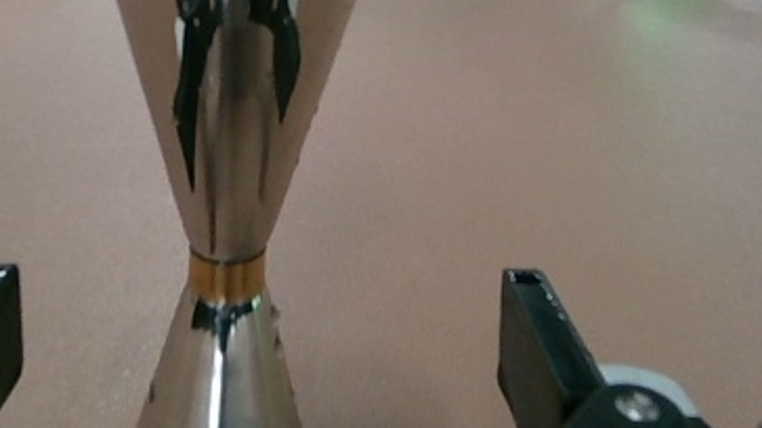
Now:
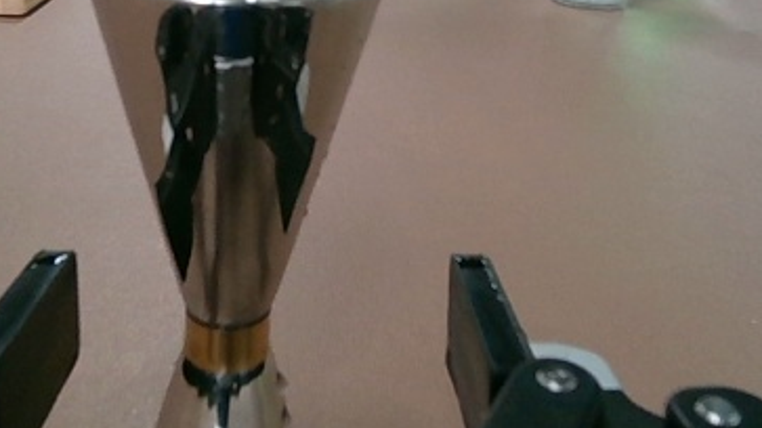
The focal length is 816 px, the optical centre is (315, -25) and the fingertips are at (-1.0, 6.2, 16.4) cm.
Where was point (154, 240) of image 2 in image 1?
[164, 196]
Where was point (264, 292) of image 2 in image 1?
[261, 232]
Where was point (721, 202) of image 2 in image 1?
[710, 173]
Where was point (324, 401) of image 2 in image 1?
[319, 341]
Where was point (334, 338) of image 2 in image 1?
[330, 287]
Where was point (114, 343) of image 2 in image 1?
[126, 287]
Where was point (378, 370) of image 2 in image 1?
[371, 316]
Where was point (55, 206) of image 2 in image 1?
[71, 165]
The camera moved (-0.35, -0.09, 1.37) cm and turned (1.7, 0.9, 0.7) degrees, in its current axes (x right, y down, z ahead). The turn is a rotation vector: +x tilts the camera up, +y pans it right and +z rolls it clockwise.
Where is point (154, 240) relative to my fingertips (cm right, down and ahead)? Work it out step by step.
Match in image 1: (164, 196)
Lens distortion: small
With the camera's turn undone = (164, 196) rotated by (-1.7, -0.9, -0.7) degrees = (152, 225)
Parallax in y = 225 - 240 = -15 px
Pixels from centre = 225 - (-25) = 250 px
Depth = (focal length · move down - pixels from centre · move ahead) / parallax = (816 · (-0.09) - 250 · 1.37) / (-15) = (-73.44 - 342.5) / (-15) = -415.94 / (-15) = 27.7 cm
Right of the camera = (x - centre x) · depth / focal length = (154 - 315) · 27.7 / 816 = -5.5 cm
Down from the camera = (y - centre y) · depth / focal length = (240 - (-25)) · 27.7 / 816 = 9.0 cm
From the fingertips = (right, down, depth) - fingertips = (-5.5, 9.0, 27.7) - (-1.0, 6.2, 16.4) = (-4.5, 2.8, 11.3) cm
Between the fingers? no
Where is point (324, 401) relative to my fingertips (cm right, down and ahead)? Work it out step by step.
Match in image 1: (319, 341)
Lens distortion: small
With the camera's turn undone = (319, 341) rotated by (-1.7, -0.9, -0.7) degrees = (311, 370)
Parallax in y = 370 - 401 = -31 px
Pixels from centre = 370 - (-25) = 395 px
Depth = (focal length · move down - pixels from centre · move ahead) / parallax = (816 · (-0.09) - 395 · 1.37) / (-31) = (-73.44 - 541.15) / (-31) = -614.59 / (-31) = 19.8 cm
Right of the camera ≈ 0.2 cm
Down from the camera ≈ 10.5 cm
From the fingertips = (right, down, depth) - fingertips = (0.2, 10.5, 19.8) - (-1.0, 6.2, 16.4) = (1.2, 4.3, 3.4) cm
Between the fingers? no
